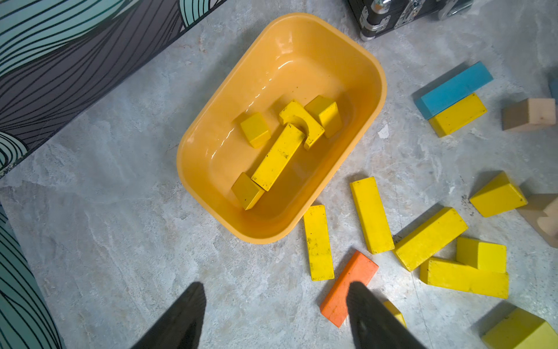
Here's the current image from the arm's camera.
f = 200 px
### Estimate the actual length of the seemingly short yellow block at <291, 137>. (in cm) Digits only.
8.9

### What's the actual width across the seemingly short yellow block at <291, 137> (cm)? Digits only.
2.8

### Does the yellow bar at <469, 108> measure less than 7.2 centimetres from side to side? Yes or no?
Yes

### Before I go further, how long is the orange-yellow tub (cm)? Digits only.
24.6

